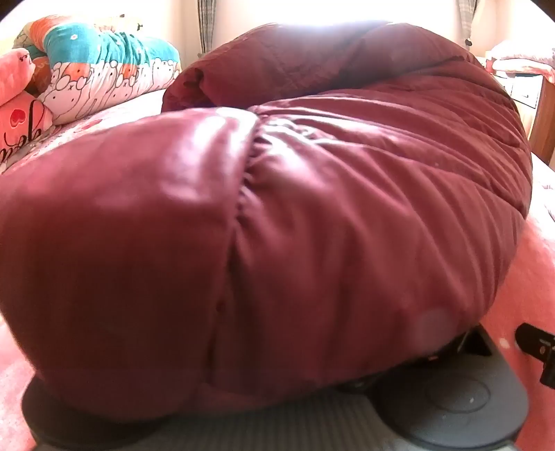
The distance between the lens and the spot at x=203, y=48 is 1.85 meters.
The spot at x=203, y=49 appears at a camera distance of 1.86 meters.
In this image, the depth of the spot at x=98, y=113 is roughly 0.55 meters.
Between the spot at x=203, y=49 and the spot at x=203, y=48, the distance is 0.01 meters.
